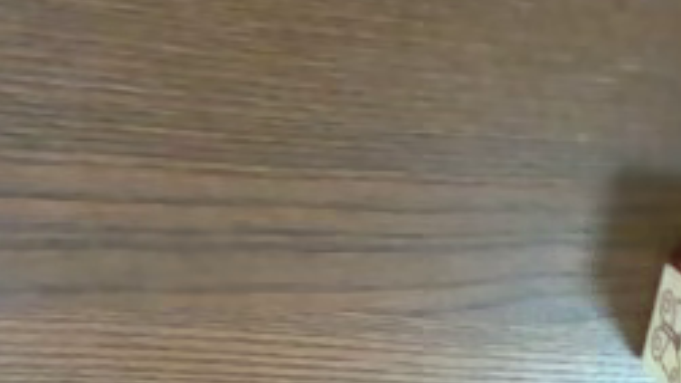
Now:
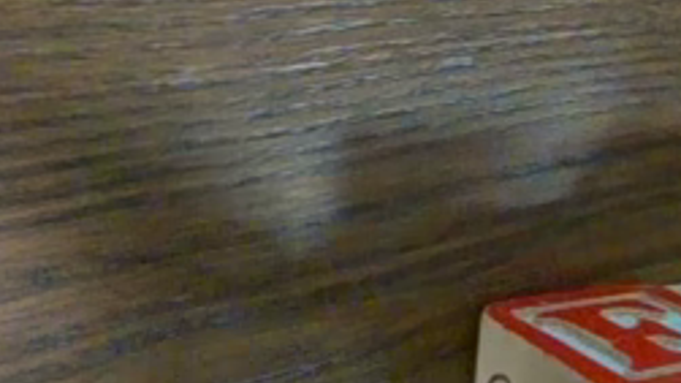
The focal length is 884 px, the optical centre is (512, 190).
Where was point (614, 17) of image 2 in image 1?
out of view
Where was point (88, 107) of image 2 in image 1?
[550, 143]
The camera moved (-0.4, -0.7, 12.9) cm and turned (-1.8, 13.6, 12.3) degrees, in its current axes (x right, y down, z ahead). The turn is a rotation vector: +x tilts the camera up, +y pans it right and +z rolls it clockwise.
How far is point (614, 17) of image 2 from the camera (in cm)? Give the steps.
Match in image 1: out of view, so can't triangulate
Depth by eye ≈ 11.5 cm
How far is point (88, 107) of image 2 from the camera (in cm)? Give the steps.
Match in image 1: (550, 143)
Lens distortion: small
With the camera's turn undone = (550, 143) rotated by (1.8, -13.6, -12.3) degrees = (325, 130)
Disparity in x = 325 − 88 = 237 px
Pixels from centre = 325 − 512 = -187 px
Depth = (focal length × move right − pixels from centre × move ahead) ÷ disparity = (884 × (-0.4) − (-187) × 12.9) ÷ 237 = (-353.6 − (-2412.3)) ÷ 237 = 2058.7 ÷ 237 = 8.7 cm
